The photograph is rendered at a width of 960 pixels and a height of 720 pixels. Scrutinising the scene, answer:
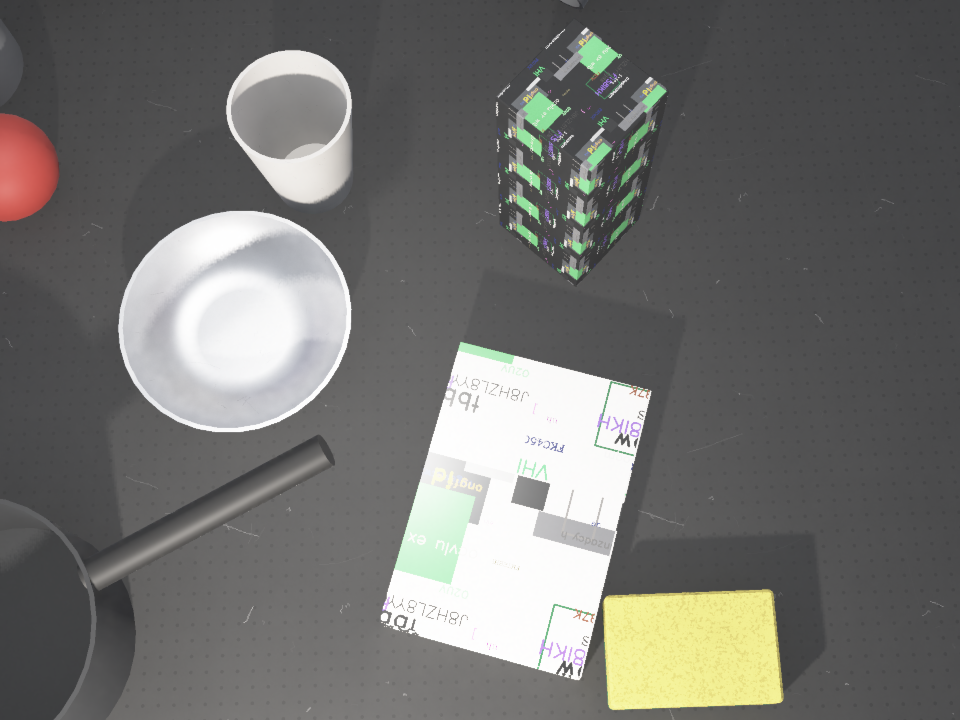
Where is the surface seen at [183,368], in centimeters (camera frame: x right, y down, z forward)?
(-21.3, 0.6, 93.0)

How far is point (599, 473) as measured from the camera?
2.868ft

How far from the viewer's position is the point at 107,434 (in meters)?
0.925

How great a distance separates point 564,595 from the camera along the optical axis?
852mm

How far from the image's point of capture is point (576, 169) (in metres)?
0.769

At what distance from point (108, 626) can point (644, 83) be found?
473mm

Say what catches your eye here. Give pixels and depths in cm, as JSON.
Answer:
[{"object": "box", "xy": [576, 149], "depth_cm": 76.2}, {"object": "sponge", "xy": [691, 649], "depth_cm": 84.1}]

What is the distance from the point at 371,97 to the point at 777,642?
19.61 inches

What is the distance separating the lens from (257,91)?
899mm

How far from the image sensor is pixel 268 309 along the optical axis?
0.944 m

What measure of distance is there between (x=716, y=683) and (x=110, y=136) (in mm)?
598

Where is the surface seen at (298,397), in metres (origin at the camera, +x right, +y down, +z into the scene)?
(-0.127, 0.026, 0.907)

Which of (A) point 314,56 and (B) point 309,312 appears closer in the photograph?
(A) point 314,56

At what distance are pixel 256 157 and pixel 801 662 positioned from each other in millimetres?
495

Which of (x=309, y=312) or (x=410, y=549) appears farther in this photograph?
(x=309, y=312)

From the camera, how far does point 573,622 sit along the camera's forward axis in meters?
0.847

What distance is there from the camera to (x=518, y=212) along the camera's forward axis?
909 millimetres

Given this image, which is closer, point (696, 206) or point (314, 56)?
point (314, 56)
